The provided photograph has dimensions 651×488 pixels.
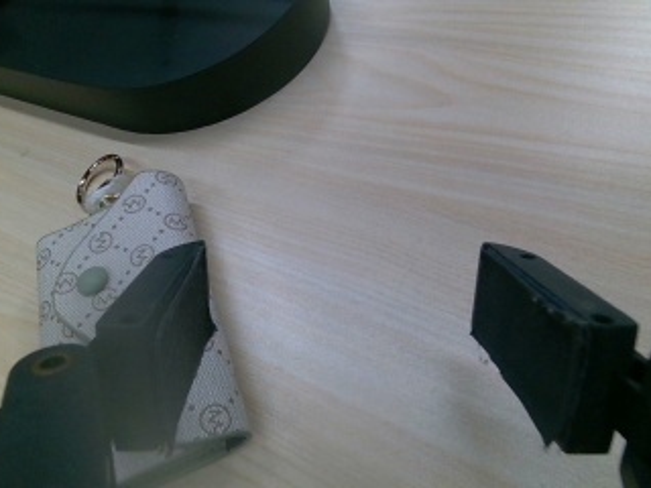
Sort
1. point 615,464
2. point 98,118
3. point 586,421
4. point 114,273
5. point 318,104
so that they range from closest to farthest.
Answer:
point 586,421 → point 615,464 → point 114,273 → point 318,104 → point 98,118

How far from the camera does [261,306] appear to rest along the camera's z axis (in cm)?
16.1

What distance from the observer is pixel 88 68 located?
26.1 centimetres

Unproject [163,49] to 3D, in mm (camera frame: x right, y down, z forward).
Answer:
(-95, -113, 252)

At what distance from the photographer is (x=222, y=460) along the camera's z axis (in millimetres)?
136

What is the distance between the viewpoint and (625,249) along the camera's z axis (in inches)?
5.81

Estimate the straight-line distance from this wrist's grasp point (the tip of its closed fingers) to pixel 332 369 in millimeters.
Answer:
47

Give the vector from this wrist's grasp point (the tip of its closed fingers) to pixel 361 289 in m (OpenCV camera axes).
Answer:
(0.009, 0.010, 0.044)

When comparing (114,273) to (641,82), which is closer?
(114,273)

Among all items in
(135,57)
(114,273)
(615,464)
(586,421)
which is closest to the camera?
(586,421)

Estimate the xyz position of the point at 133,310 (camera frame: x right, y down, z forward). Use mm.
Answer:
(-31, 11, 70)

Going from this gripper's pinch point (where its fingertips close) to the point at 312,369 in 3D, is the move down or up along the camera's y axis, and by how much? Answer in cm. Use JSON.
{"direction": "down", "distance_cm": 3.5}

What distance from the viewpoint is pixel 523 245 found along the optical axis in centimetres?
15.5

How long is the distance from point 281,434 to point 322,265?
6.0 cm

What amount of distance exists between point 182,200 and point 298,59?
9.7 centimetres

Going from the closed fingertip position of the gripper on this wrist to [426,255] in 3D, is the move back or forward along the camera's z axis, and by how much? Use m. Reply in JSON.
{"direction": "forward", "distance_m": 0.046}

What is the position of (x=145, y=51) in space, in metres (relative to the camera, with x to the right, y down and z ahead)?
(-0.107, -0.114, 0.255)

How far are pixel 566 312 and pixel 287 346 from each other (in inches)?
3.84

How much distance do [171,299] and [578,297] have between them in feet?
0.226

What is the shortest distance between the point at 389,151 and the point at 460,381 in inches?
3.76

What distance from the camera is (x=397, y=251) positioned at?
16.2cm

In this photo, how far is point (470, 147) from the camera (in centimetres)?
17.9

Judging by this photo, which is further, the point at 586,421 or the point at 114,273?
the point at 114,273

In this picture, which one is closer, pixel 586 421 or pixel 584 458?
pixel 586 421

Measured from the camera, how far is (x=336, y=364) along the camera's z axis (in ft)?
0.476

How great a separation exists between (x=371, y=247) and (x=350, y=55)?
0.363 ft

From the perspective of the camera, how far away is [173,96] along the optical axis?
0.197m
